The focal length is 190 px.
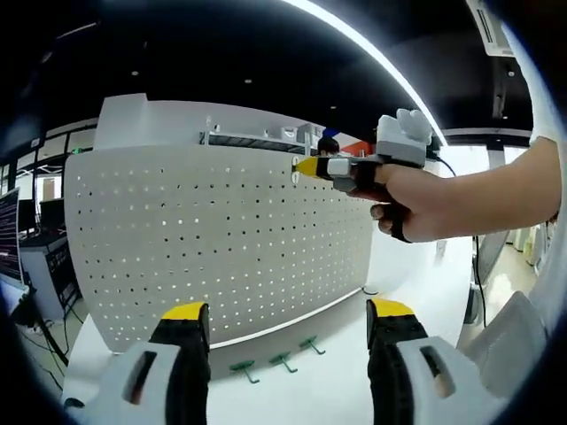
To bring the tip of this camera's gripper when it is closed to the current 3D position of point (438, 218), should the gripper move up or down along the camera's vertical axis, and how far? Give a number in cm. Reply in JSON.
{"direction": "up", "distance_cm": 4.9}

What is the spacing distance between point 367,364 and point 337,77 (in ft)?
10.050

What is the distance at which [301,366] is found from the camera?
25.5 centimetres

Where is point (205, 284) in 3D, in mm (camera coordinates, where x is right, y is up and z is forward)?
(-134, -113, 276)

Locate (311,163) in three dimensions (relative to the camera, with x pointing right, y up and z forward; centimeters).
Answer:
(3.6, 7.5, 25.6)

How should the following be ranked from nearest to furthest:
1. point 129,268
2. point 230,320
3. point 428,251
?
point 129,268, point 230,320, point 428,251

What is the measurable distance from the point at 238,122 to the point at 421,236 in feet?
10.096

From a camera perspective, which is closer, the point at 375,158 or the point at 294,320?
the point at 375,158

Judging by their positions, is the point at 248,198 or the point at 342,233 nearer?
the point at 248,198

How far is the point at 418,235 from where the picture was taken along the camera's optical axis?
0.563 ft

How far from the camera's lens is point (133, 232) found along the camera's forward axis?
207 millimetres

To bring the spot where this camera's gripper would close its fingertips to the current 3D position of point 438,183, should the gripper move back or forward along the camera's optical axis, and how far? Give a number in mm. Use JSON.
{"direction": "forward", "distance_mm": 19}

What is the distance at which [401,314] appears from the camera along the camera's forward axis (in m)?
0.074

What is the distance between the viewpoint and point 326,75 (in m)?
2.114

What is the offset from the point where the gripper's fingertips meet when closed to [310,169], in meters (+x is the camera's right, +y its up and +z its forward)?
(0.037, 0.117, 0.133)

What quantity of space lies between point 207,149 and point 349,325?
46.0 cm

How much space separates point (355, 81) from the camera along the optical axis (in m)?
2.201

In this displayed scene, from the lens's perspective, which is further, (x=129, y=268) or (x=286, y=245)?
(x=286, y=245)

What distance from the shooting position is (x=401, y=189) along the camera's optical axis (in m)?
0.171

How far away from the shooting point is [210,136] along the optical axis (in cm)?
203.0

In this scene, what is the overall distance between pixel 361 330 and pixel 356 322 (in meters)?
0.031

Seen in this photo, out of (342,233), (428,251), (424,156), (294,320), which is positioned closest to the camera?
(424,156)

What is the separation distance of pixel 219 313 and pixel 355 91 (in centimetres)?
336.9

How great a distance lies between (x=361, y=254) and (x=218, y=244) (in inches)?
16.01

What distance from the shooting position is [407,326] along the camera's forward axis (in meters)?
0.066

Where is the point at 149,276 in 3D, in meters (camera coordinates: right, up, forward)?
(-0.212, -0.093, 0.223)

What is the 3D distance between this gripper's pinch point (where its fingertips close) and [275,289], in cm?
24.9
